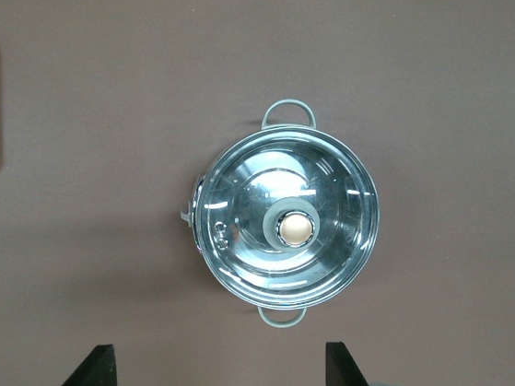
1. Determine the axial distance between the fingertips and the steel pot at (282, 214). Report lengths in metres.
0.265 metres
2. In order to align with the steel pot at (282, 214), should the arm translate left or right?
Right
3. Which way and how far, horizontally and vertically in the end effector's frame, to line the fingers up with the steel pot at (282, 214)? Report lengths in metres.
Right by 0.058 metres, up by 0.036 metres
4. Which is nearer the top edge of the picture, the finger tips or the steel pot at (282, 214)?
The steel pot at (282, 214)
